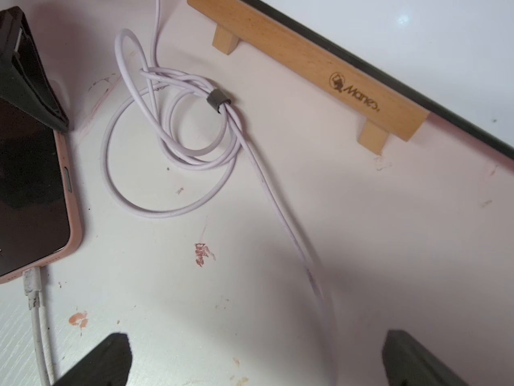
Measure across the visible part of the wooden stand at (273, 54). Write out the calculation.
True span ≈ 18.9 cm
Opposite edges: (187, 3), (411, 138)
Span in pixels = √((411 - 187)² + (138 - 3)²) = 262 px
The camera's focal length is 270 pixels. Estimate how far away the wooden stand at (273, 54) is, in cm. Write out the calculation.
Distance from the camera = focal length × true span / span in pixels = 270 × 18.9 / 262 = 19.5 cm
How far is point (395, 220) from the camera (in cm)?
20.1
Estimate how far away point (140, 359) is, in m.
0.178
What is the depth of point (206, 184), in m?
0.216
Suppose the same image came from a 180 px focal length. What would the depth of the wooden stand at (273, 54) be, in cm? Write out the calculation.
Distance from the camera = focal length × true span / span in pixels = 180 × 18.9 / 262 = 13.0 cm
